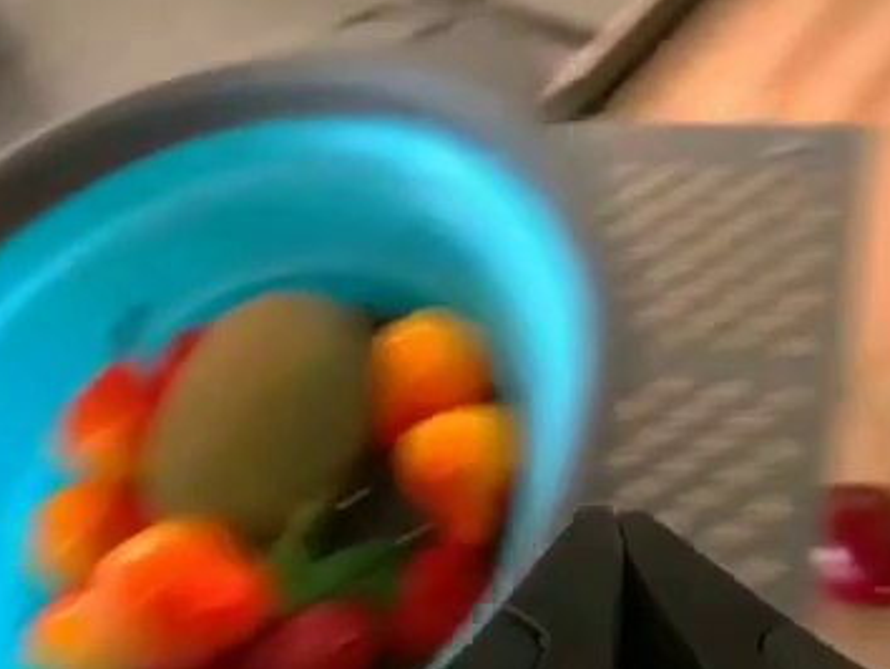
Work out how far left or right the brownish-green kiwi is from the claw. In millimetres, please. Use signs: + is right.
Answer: -78
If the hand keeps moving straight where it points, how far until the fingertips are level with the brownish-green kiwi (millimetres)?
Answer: 85
